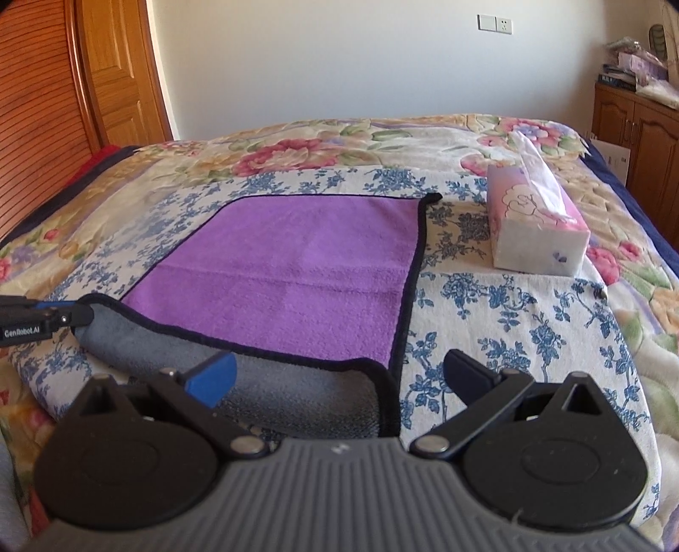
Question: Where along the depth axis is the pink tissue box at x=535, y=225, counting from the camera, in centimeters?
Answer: Roughly 23.1cm.

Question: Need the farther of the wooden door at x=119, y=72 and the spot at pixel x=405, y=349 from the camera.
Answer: The wooden door at x=119, y=72.

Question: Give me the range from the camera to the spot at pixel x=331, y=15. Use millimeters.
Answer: Roughly 1163mm.

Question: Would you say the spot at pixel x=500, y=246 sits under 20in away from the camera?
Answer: Yep.

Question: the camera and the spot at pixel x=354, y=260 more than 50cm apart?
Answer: Nope.

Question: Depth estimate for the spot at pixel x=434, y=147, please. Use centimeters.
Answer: Roughly 63.6cm.

